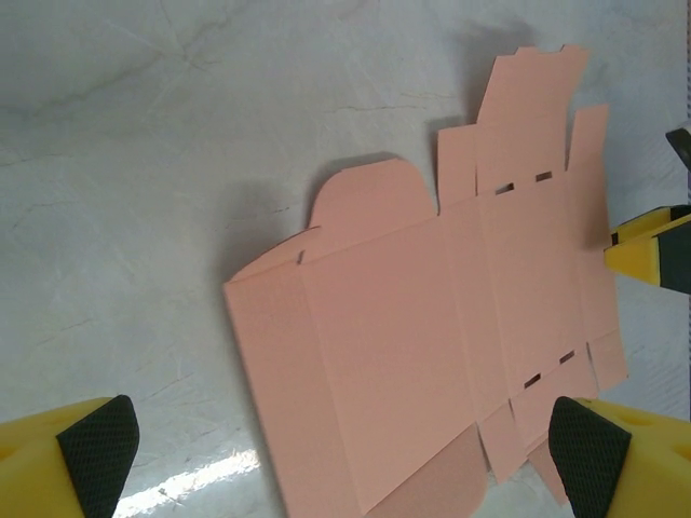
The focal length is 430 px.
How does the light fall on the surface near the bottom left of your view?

A bright, glossy reflection

I need to know: is the sheet at [433, 324] over 30 cm from the camera? (yes/no)

no

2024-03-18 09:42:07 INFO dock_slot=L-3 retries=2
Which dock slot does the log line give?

L-3

Which is further off, point [543, 37] or point [415, 185]?

point [543, 37]

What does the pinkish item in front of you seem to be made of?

Thin cardboard

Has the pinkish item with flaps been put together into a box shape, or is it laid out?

It is laid out mostly flat and not put together.

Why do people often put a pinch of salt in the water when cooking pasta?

It seasons the pasta as it cooks.

